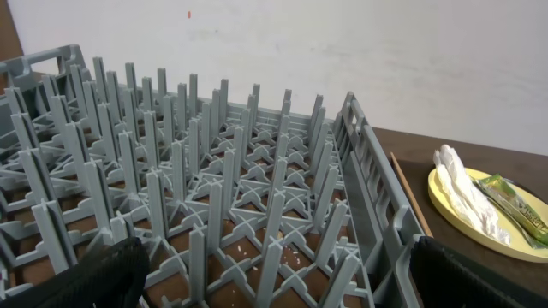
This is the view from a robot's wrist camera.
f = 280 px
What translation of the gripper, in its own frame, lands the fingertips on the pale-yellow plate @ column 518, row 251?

11.3in right / 6.8in down / 6.8in forward

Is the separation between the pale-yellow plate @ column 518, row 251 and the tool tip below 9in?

no

